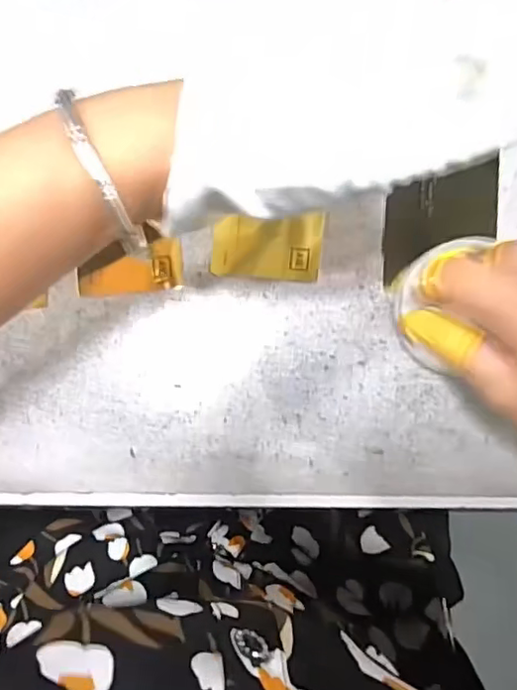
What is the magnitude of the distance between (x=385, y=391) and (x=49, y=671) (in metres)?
0.20

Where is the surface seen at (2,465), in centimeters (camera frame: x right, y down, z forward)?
(-12.9, 6.1, 27.8)

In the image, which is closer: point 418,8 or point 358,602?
point 418,8

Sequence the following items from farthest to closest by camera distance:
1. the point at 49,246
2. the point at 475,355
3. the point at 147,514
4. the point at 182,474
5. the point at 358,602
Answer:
1. the point at 147,514
2. the point at 358,602
3. the point at 182,474
4. the point at 475,355
5. the point at 49,246

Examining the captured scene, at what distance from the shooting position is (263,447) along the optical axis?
28.8 centimetres

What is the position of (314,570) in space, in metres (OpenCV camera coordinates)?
(0.034, 0.145, 0.378)

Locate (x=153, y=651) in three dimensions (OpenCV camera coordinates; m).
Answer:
(-0.032, 0.093, 0.171)

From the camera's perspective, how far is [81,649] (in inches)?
6.55

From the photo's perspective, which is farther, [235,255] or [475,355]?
[235,255]

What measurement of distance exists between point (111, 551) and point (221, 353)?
17.0 centimetres

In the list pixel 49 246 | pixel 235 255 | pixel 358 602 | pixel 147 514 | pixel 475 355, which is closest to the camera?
pixel 49 246

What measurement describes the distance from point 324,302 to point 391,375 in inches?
1.89

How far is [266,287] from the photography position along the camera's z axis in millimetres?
296

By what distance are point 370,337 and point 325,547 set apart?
7.19 inches

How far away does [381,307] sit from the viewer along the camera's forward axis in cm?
29.8

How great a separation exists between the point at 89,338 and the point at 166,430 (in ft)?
0.20

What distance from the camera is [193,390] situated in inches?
11.30

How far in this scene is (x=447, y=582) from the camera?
1.450 ft

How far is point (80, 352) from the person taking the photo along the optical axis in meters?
0.29

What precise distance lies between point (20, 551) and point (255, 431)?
0.23m

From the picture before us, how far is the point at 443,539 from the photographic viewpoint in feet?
1.55

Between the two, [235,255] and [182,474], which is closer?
[182,474]

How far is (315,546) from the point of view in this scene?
0.40 metres
